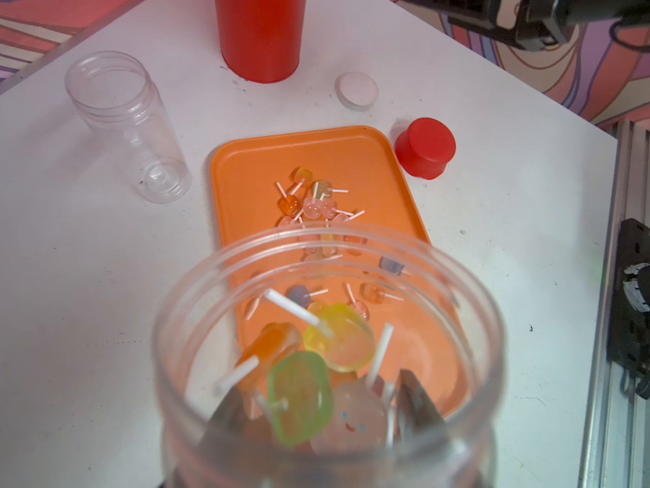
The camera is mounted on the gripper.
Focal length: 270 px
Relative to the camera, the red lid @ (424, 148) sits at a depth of 0.337 m.
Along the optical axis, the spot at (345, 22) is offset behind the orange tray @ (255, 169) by 0.123 m.
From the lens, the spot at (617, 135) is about 0.488 m away.
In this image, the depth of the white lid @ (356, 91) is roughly 0.376 m.
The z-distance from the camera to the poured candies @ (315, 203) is 0.298 m.
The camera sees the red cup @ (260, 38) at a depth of 0.309 m.
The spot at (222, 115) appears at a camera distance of 0.325 m.
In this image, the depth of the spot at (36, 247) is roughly 0.237 m.
